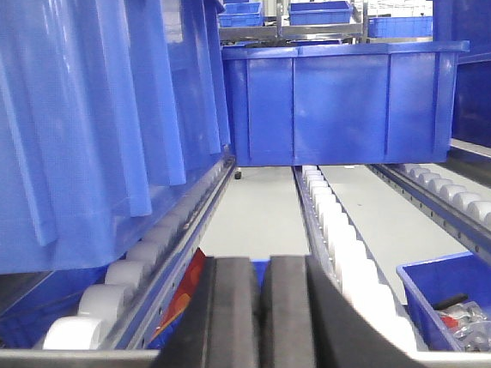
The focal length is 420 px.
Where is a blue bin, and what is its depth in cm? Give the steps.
Position in the image: (367, 102)
Edges: (228, 107), (453, 101)
Span in the image = √((453 - 228)² + (107 - 101)²) = 225 px
True span ≈ 31.9 cm
Depth = focal length × true span / span in the image = 420 × 31.9 / 225 = 59.5 cm
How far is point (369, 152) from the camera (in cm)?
63.4
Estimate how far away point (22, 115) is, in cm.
20.1
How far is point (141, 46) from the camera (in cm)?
26.6
